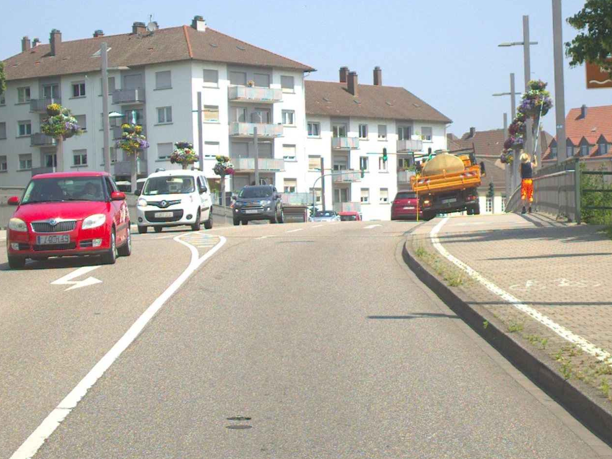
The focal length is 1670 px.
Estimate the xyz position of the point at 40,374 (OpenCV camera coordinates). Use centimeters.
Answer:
(-202, 110, 1274)

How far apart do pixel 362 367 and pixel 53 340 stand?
3308mm

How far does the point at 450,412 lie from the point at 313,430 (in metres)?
1.20

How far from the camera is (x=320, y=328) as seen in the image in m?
16.2

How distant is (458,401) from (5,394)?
3.14 meters

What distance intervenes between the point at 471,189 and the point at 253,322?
139 ft

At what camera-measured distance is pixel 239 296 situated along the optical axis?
19.8 meters

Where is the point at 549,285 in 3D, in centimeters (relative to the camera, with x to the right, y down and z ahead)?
(276, 63, 1900)

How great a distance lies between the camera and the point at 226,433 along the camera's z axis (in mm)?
10078

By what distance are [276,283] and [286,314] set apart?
4389mm

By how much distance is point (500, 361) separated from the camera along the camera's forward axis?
13.6m

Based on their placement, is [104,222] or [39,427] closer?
[39,427]

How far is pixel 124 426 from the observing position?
1016 centimetres

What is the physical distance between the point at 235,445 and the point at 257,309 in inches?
339

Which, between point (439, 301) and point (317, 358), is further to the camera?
point (439, 301)

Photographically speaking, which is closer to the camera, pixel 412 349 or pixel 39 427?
pixel 39 427

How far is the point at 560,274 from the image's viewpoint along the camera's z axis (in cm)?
2030

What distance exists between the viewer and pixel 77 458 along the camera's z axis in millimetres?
9114

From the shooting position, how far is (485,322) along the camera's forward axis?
16283mm

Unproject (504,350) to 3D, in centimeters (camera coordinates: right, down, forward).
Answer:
(169, 102, 1428)

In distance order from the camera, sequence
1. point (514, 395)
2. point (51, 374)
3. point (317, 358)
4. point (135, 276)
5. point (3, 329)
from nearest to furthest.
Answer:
point (514, 395)
point (51, 374)
point (317, 358)
point (3, 329)
point (135, 276)

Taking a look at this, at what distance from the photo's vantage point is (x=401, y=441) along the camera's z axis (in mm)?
9721

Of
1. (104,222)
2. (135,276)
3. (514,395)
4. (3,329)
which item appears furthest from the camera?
(104,222)
